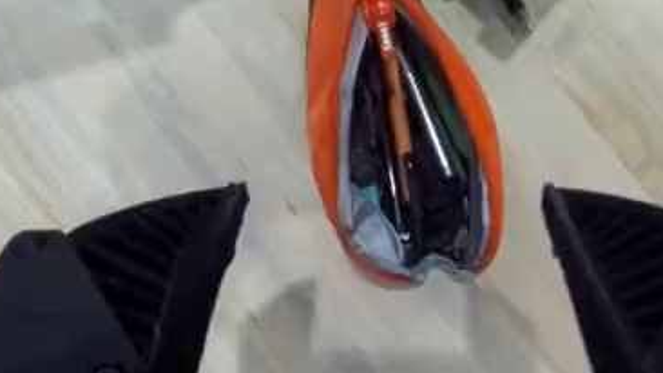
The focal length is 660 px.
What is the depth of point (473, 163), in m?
0.399
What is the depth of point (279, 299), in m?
0.443
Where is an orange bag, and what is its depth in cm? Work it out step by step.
Pixel: (337, 35)
Endpoints: (307, 126), (484, 96)
Size in pixels = √((484 - 307)² + (126 - 96)²) = 180 px
True size ≈ 10.8 cm
Distance = focal length × true size / size in pixels = 660 × 10.8 / 180 = 39.6 cm
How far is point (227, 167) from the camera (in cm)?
45.8
